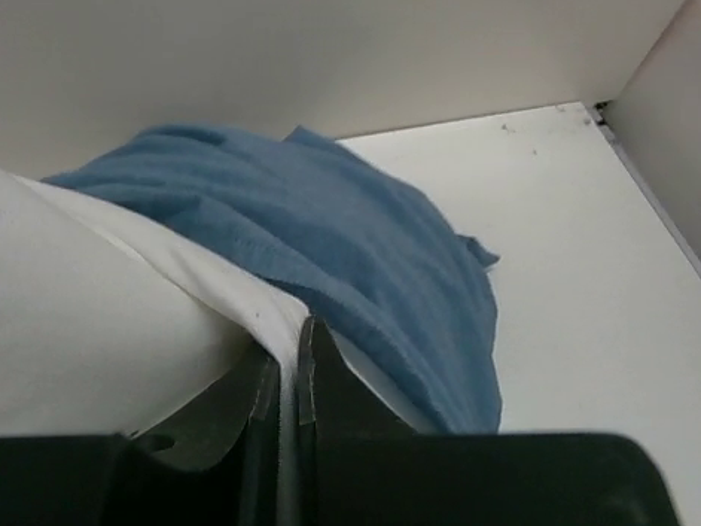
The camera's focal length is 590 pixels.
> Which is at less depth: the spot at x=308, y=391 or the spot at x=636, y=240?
the spot at x=308, y=391
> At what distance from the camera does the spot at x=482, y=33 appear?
0.583 m
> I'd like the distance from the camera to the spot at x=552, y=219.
0.620 m
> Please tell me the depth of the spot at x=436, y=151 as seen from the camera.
0.655 m
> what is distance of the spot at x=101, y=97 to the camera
0.508 m
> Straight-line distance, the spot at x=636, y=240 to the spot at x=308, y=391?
0.603 m
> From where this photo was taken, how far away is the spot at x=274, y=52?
0.526 m
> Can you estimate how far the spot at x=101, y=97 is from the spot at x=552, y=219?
0.452 m
